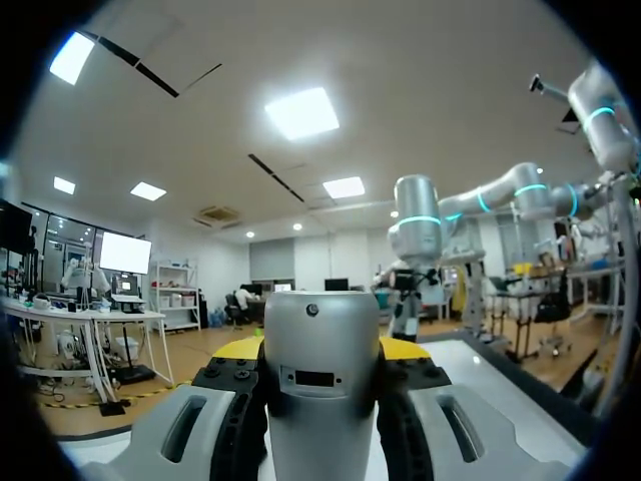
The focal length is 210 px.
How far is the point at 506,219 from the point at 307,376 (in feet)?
18.98

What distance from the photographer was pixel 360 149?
8.237 ft

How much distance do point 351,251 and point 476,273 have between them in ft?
11.12

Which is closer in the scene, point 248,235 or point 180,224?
point 180,224

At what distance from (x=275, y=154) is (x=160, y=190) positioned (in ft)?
7.18

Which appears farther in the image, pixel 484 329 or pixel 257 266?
pixel 257 266

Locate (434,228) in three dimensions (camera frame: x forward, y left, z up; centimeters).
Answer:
(39.8, -22.4, 3.8)

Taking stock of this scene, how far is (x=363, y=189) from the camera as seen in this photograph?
140.61 inches

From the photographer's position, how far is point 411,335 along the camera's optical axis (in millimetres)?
343

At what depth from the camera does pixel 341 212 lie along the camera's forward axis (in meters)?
4.41

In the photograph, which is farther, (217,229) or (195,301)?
(217,229)

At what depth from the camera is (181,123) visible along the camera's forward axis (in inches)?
62.58

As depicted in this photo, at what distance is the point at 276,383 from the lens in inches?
2.74

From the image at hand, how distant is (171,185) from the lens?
2710mm

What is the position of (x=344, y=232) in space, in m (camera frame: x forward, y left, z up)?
(5.215, -0.455, 0.358)

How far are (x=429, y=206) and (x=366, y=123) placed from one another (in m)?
2.07

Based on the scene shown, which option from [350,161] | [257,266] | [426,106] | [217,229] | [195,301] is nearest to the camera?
[426,106]

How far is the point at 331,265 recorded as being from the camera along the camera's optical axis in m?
5.15

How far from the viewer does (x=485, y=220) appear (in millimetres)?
4366

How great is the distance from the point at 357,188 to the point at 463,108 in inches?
87.83

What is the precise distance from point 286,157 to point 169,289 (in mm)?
3579

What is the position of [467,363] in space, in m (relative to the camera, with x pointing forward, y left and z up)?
(0.399, -0.367, -0.300)

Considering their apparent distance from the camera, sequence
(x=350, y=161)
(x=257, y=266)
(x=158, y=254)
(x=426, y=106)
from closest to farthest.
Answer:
(x=426, y=106) → (x=350, y=161) → (x=158, y=254) → (x=257, y=266)
